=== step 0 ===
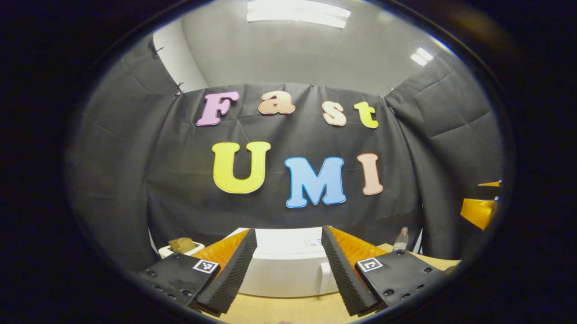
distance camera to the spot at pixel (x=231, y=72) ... 1.82 metres
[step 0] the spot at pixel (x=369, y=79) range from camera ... 1.73 metres
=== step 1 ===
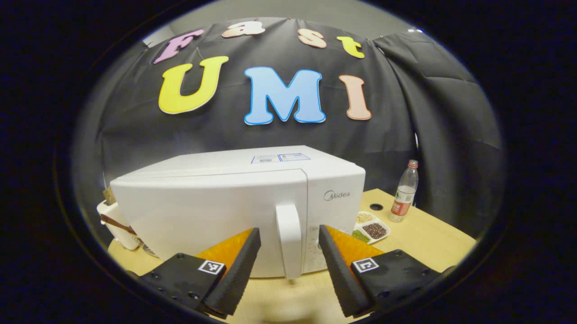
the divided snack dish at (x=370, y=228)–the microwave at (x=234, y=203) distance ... 0.42 metres
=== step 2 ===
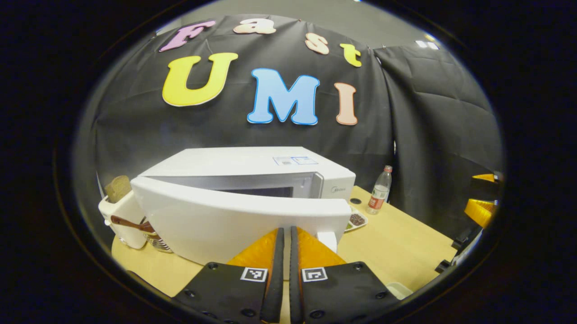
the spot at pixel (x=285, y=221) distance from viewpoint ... 0.13 metres
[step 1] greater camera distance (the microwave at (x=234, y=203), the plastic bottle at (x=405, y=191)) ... The plastic bottle
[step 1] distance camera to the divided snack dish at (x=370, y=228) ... 0.36 metres
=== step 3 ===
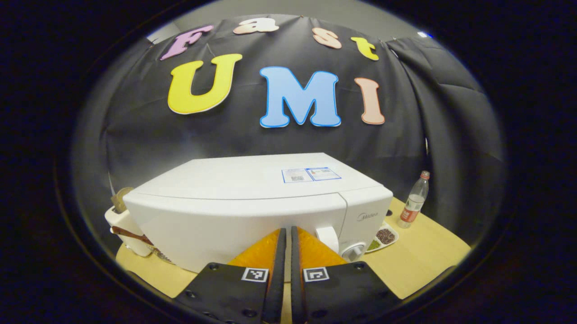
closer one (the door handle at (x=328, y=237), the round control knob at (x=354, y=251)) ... The door handle
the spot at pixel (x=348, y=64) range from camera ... 0.54 metres
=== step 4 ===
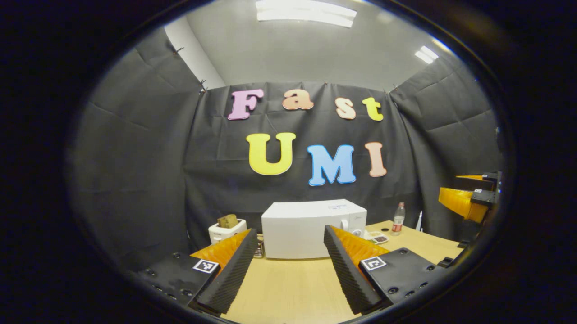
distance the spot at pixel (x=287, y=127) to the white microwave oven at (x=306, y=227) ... 0.81 metres
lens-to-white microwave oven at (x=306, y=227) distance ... 0.53 metres
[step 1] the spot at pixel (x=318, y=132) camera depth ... 0.64 metres
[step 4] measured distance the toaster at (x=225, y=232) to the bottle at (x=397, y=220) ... 0.90 metres
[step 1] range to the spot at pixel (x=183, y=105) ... 0.44 metres
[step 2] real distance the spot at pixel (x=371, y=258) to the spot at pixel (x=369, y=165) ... 0.76 metres
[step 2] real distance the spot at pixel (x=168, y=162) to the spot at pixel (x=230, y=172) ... 0.19 metres
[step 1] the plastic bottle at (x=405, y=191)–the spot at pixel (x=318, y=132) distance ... 0.47 metres
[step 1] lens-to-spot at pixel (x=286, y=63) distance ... 0.52 metres
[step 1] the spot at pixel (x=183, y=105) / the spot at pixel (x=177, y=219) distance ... 0.57 metres
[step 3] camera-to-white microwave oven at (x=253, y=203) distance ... 0.15 metres
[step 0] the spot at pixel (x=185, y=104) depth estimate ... 0.83 metres
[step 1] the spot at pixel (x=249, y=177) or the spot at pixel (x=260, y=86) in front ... The spot at pixel (x=249, y=177)
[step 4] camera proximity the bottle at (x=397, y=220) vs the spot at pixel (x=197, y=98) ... The bottle at (x=397, y=220)
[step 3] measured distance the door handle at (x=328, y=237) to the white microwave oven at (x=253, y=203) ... 0.09 metres
